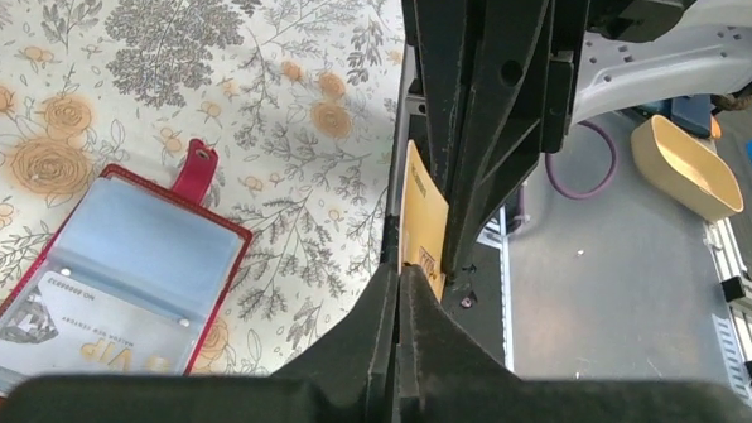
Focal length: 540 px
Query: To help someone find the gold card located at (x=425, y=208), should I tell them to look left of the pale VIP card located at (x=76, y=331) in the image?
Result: no
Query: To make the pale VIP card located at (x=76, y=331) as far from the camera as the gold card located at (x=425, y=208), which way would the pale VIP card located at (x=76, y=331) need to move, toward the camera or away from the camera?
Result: toward the camera
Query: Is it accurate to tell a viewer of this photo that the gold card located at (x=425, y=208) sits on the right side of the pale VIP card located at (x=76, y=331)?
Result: yes
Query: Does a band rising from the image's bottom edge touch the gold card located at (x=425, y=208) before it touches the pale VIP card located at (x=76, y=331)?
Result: no
